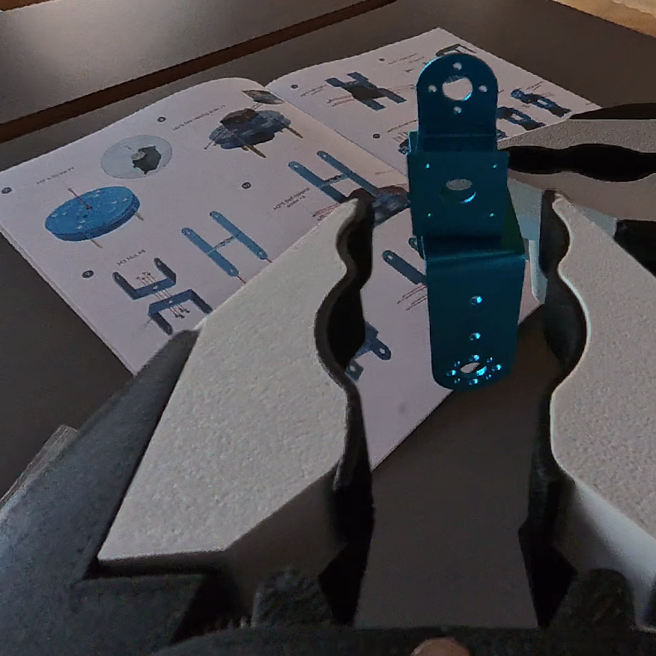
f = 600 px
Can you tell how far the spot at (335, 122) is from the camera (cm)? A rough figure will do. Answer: 44 centimeters
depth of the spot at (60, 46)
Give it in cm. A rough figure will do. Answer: 50 centimeters
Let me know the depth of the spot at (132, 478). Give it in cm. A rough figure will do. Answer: 8 centimeters
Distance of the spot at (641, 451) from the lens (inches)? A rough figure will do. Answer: 3 inches
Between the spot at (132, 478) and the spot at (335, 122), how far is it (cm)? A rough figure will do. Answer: 40 centimeters
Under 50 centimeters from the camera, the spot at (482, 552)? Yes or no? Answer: Yes
